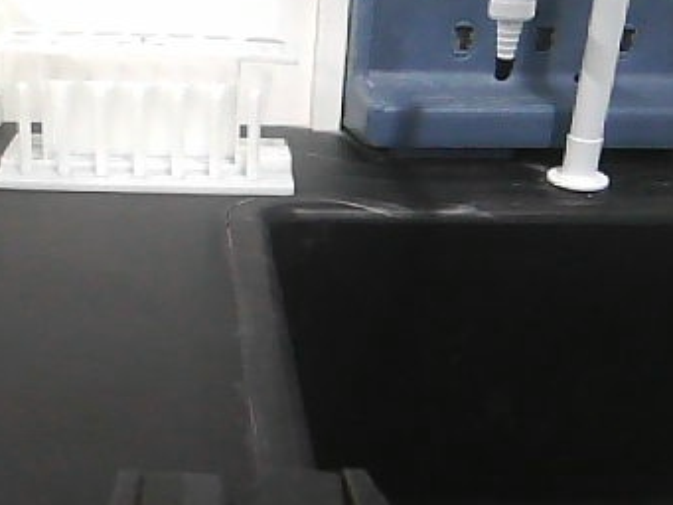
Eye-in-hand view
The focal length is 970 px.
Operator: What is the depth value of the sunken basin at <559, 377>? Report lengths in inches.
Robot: 29.7 in.
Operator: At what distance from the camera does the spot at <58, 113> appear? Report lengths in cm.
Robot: 70.5 cm.
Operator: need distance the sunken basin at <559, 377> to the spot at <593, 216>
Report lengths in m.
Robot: 0.128 m.
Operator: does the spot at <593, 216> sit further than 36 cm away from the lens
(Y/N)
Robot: Y.
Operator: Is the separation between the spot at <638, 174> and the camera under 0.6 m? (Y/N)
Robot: N.
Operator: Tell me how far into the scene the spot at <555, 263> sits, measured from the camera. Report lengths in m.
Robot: 0.713 m.
